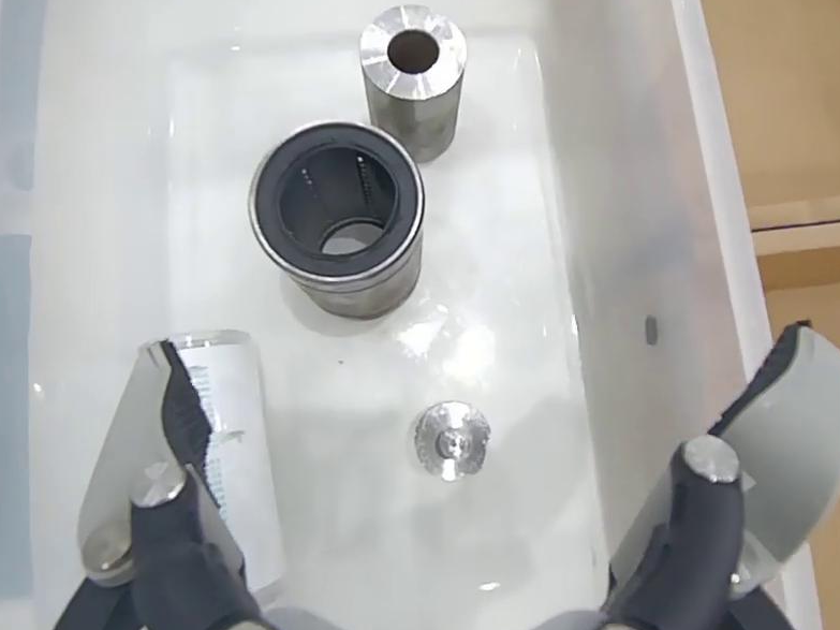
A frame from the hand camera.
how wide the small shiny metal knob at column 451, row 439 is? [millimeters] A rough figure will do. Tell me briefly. Around 30 millimeters across.
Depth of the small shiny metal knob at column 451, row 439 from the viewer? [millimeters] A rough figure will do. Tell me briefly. I'd say 208 millimeters.
